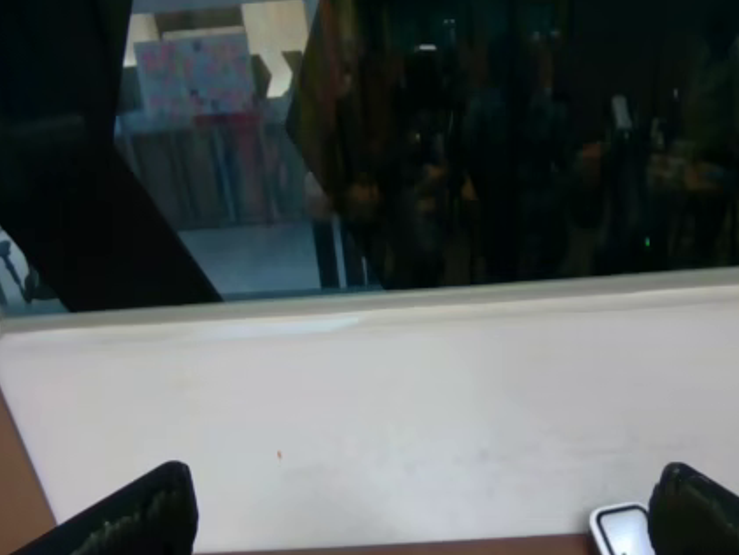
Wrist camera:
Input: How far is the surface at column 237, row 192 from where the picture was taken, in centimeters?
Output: 70.6 centimeters
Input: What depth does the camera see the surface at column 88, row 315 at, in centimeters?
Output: 77.6 centimeters
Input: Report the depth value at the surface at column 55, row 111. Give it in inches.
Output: 27.2 inches
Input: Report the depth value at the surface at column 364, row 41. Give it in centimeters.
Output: 63.4 centimeters
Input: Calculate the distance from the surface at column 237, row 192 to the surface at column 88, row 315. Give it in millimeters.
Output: 268 millimeters
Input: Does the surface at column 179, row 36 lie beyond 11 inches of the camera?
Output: Yes
